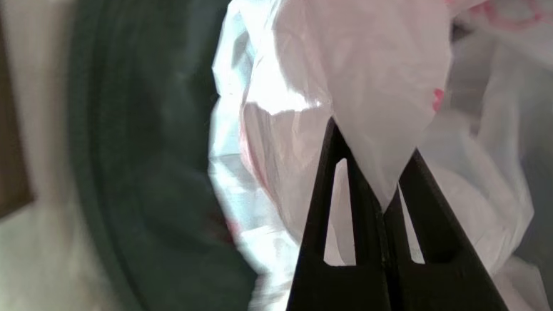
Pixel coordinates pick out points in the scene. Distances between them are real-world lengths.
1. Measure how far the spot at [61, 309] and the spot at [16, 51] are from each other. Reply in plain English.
As the crow flies, the spot at [61, 309] to the spot at [16, 51] is 386 millimeters.
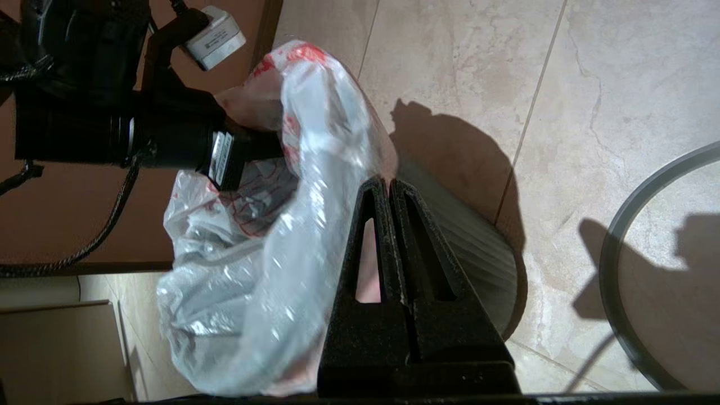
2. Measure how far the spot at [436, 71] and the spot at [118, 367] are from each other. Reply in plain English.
As the crow flies, the spot at [436, 71] to the spot at [118, 367] is 1377 millimeters.
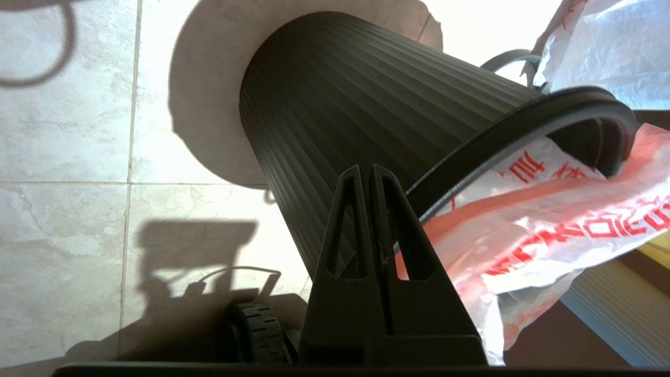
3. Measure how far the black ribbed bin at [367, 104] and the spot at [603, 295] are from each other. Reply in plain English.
As the crow flies, the black ribbed bin at [367, 104] to the spot at [603, 295] is 850 millimeters.
